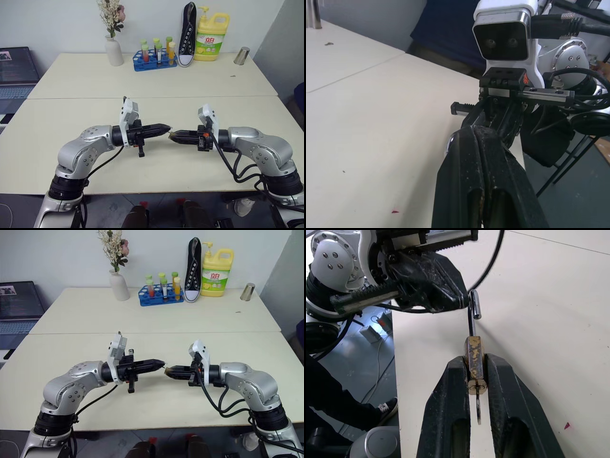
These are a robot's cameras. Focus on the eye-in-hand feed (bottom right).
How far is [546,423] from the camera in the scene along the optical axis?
2.39 inches

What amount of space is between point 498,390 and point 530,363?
15.7 cm

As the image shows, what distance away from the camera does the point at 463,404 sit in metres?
0.064

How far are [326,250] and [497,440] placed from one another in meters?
0.225

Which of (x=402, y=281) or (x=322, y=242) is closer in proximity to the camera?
(x=402, y=281)

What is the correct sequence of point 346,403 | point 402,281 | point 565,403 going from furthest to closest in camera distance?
point 346,403 → point 565,403 → point 402,281

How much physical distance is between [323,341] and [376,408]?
0.905 metres

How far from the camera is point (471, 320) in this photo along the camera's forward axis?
10.9 centimetres

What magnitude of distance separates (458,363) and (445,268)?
0.055 metres

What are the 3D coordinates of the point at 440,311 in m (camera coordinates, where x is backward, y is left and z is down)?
(-0.103, 0.008, -0.018)

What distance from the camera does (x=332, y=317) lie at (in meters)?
0.244

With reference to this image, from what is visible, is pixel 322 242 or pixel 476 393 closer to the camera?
pixel 476 393

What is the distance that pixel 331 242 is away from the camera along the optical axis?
18.3 centimetres

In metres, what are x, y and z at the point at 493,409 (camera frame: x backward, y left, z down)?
(-0.073, -0.015, 0.026)

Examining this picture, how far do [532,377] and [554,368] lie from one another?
0.024m

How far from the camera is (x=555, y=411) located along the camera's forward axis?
17.0 cm

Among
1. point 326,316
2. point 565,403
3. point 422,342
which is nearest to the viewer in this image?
point 565,403

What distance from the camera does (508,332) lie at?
0.256 metres

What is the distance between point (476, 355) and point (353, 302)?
94mm

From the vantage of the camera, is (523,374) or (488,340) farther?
(488,340)

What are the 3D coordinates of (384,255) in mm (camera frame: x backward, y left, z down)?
(-129, 49, -61)

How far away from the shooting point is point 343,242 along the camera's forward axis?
184 mm

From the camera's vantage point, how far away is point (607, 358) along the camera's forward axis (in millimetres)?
182
